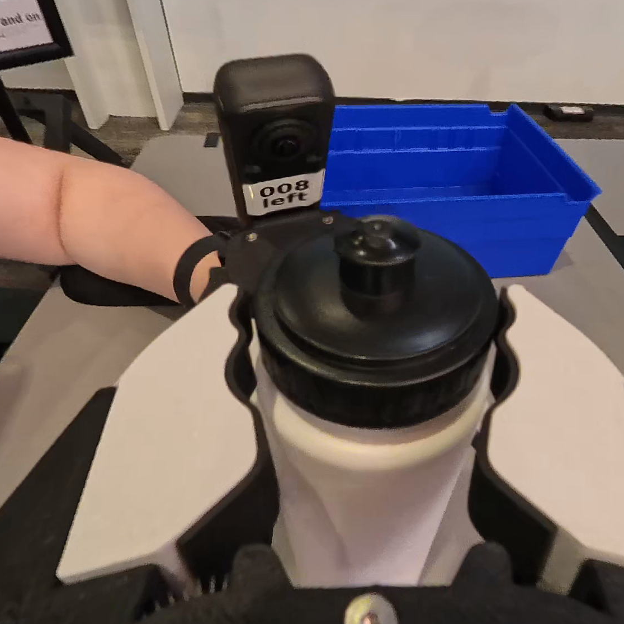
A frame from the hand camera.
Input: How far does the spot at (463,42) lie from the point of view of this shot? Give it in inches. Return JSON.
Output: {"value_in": 98.2}
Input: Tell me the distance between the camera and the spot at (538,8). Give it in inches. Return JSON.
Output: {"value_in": 92.5}
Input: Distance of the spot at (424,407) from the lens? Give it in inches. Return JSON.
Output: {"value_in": 4.1}
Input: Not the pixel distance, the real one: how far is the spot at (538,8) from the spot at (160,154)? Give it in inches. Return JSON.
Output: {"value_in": 106.7}
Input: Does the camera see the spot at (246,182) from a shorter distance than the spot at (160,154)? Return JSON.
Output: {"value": true}
